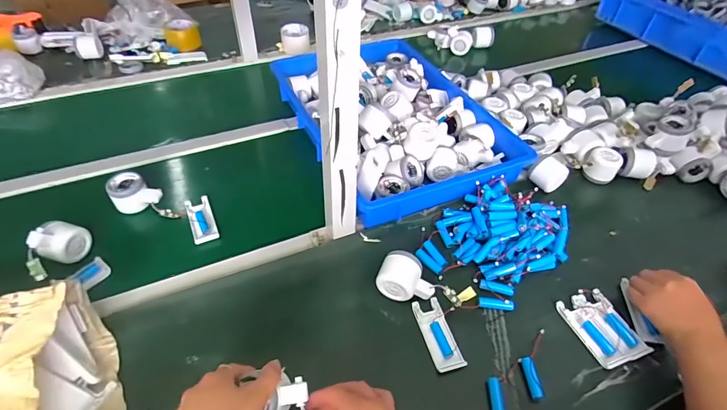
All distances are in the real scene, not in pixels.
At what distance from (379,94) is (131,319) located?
65.7cm

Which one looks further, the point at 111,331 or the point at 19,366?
the point at 111,331

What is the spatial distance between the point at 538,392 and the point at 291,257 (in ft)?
1.30

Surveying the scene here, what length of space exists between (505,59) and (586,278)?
4.429 feet

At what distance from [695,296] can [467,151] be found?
1.367ft

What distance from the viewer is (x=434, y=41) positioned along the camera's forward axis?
129.6cm

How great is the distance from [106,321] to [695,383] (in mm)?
752

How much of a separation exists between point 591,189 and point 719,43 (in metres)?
0.88

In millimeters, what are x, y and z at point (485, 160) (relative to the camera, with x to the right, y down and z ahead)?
(239, -86, 775)

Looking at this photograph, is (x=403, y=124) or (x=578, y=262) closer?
(x=578, y=262)

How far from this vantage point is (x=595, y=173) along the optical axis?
2.670ft

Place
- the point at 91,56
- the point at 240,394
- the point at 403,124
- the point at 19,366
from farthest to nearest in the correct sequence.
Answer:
the point at 91,56 → the point at 403,124 → the point at 19,366 → the point at 240,394

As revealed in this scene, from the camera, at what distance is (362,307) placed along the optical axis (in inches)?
23.46

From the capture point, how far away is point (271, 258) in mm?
639

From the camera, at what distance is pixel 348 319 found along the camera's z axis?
1.918ft

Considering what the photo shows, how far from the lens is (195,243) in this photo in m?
0.67

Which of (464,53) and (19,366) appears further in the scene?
(464,53)

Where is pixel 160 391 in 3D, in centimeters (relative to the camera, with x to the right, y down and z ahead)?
(-25.9, 23.7, 50.3)

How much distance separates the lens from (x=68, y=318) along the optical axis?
510 mm

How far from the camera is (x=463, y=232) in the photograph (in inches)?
26.83

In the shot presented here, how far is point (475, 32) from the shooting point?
1269mm

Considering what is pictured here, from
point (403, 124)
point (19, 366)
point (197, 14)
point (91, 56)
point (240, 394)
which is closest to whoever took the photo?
point (240, 394)

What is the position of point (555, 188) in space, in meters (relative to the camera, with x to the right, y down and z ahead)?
(0.375, -0.032, 0.771)
